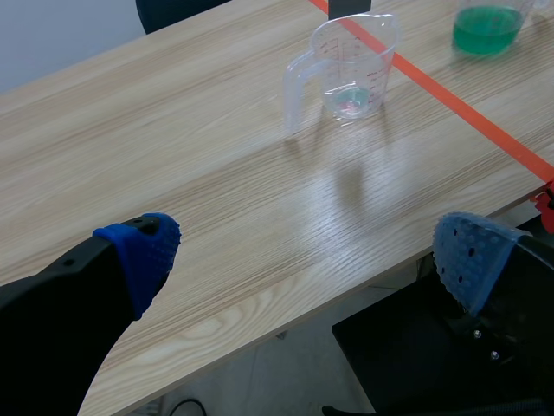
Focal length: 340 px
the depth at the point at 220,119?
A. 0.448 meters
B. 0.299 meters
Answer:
A.
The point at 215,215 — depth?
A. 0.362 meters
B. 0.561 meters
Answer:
A.
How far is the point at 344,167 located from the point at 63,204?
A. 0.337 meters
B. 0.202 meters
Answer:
A.
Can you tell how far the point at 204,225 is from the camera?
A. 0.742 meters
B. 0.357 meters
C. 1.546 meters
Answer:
B.
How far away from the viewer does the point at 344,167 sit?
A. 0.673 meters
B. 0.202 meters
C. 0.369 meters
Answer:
C.
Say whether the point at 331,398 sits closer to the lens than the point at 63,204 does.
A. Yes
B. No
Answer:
B.
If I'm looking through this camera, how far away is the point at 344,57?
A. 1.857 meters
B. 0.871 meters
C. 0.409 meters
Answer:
C.
